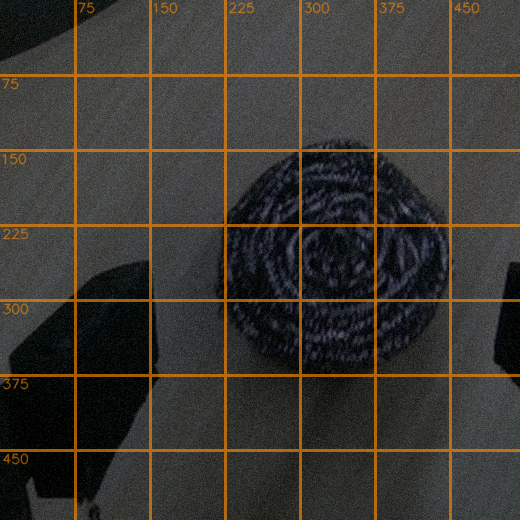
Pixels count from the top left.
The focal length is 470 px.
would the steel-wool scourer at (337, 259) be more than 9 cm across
no
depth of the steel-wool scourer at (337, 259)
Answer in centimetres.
Estimated at 10.8 cm.
